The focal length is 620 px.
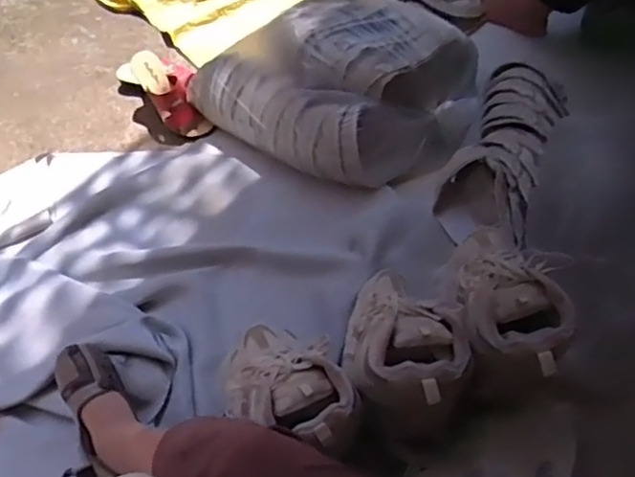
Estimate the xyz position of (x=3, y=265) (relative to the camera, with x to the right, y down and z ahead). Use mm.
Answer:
(-585, 51, 1149)

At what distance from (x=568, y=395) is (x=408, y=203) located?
443 mm

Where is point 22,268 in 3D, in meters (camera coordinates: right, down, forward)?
(-0.543, 0.055, 1.136)

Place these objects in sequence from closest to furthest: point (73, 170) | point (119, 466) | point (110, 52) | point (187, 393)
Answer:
point (119, 466), point (187, 393), point (73, 170), point (110, 52)

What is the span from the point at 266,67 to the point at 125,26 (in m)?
0.636

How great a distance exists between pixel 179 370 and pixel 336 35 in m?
0.695

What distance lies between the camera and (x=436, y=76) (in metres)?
1.258

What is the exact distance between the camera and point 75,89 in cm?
153.7

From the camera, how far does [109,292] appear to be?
1.089 meters

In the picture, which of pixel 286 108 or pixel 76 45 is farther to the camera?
pixel 76 45

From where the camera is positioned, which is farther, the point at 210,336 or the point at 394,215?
the point at 394,215

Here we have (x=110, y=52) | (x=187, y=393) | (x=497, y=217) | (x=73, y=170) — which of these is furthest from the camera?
(x=110, y=52)

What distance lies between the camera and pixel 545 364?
0.704m

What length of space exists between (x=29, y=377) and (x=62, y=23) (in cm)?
113.8

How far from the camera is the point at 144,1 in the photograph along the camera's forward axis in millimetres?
1710

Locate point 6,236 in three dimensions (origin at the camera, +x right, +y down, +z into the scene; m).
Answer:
(-0.614, -0.005, 1.217)

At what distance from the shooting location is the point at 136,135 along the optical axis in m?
1.414

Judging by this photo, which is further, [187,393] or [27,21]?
[27,21]

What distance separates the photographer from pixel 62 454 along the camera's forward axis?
94.1 centimetres

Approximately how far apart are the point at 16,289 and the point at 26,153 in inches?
16.49

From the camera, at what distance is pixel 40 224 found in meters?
1.231

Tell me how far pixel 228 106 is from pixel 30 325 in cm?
57.4

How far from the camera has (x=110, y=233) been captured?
119.9 cm
